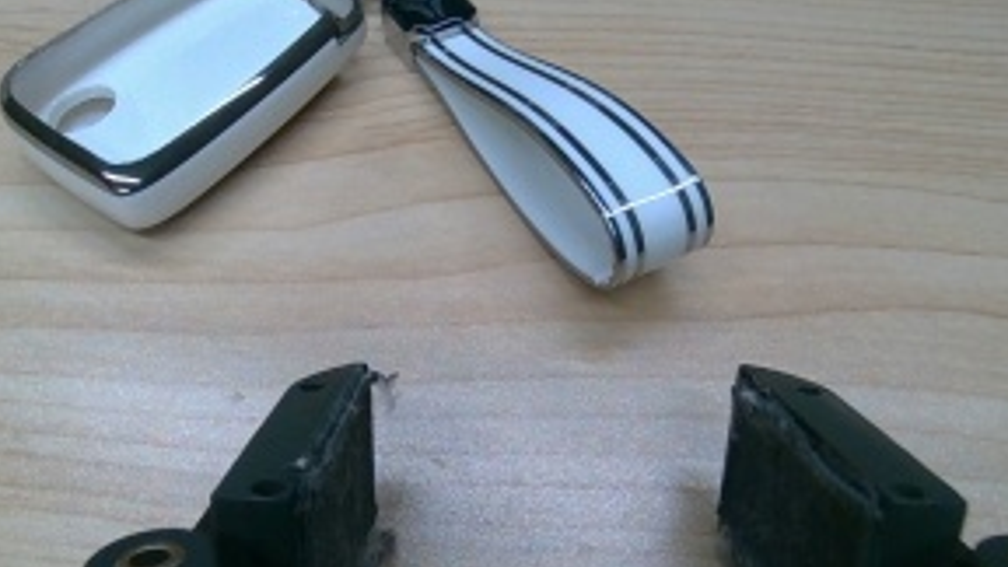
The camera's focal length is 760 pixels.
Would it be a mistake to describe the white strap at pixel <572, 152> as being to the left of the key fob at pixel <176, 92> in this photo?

Yes.

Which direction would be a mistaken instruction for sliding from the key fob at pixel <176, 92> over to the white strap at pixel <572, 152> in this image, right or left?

Left.

